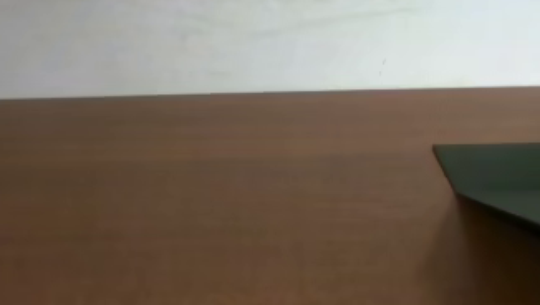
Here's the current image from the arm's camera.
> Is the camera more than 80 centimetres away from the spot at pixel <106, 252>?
no
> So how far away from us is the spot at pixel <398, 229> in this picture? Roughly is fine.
16 inches
